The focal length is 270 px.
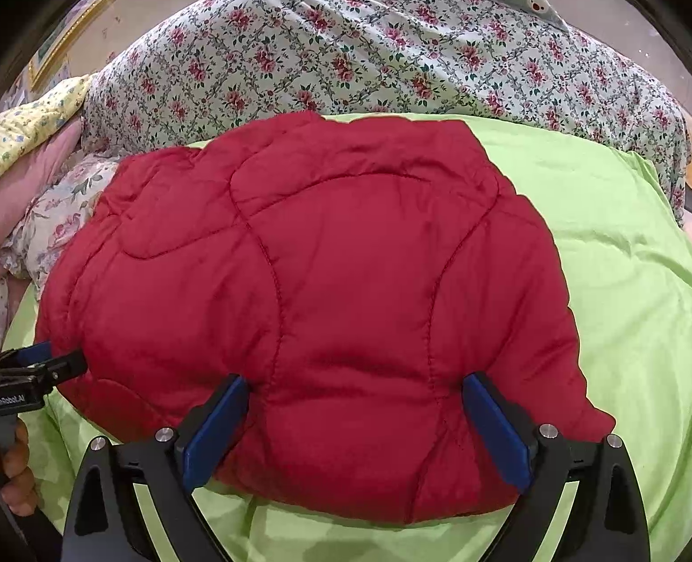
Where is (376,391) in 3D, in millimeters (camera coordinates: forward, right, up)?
(89, 10, -38)

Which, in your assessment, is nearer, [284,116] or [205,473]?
[205,473]

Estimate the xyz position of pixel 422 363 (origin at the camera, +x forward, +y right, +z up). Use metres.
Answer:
(0.091, 0.027, -0.029)

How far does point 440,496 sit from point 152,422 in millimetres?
127

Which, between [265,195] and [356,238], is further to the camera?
[265,195]

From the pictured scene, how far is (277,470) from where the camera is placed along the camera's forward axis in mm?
81

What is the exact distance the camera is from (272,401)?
9.1 cm

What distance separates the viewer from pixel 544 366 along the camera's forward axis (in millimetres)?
85

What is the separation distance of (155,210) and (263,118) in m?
0.411

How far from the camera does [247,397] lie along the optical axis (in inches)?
3.71

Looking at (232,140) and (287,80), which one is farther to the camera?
(287,80)

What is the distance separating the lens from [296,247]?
11.8 cm

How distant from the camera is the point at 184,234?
5.15 inches

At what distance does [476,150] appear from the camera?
0.198m

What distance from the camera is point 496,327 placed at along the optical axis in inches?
3.78

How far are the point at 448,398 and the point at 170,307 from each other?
0.400ft

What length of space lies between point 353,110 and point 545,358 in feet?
1.690

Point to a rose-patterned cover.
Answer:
(372,60)
